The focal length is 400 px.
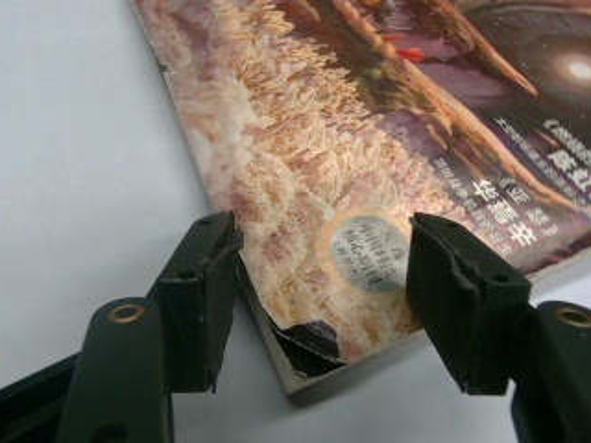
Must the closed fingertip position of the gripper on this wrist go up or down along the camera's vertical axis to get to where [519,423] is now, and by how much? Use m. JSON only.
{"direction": "down", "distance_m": 0.026}

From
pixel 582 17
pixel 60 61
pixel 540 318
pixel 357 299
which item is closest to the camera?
pixel 540 318

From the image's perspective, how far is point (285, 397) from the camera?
0.10 m

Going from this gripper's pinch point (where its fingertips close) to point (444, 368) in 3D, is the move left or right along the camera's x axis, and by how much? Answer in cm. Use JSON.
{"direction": "right", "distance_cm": 2.9}

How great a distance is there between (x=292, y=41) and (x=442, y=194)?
0.296 feet

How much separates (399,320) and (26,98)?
0.14 metres

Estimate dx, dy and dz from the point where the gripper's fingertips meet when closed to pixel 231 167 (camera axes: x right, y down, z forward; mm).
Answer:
(-25, -23, 3)

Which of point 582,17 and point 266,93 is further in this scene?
point 582,17

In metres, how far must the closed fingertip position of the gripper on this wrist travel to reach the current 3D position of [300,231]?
0.01

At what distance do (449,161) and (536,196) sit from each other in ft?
0.09

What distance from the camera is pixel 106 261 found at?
0.11 metres

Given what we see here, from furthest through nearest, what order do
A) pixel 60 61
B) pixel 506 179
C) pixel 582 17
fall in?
pixel 582 17
pixel 60 61
pixel 506 179

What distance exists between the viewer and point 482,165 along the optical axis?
12.7 cm

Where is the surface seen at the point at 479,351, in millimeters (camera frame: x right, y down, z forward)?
(32, 23, 71)

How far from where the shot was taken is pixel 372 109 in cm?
13.9

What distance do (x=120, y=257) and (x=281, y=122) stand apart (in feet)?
0.21

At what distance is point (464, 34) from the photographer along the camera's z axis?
0.567 feet

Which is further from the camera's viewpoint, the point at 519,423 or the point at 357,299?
the point at 357,299

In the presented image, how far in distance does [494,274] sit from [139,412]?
61 mm

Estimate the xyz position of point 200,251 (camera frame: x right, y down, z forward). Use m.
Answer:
(-0.019, 0.006, 0.079)

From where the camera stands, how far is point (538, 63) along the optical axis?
168 mm

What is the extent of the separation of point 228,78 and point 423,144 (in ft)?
0.24

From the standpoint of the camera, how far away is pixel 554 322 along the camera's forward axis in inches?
2.54

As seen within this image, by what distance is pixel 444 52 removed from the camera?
16.6 cm

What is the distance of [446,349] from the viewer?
0.08 meters

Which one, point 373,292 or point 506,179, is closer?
point 373,292

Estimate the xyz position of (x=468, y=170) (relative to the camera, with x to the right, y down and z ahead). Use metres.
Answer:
(0.053, -0.016, 0.125)
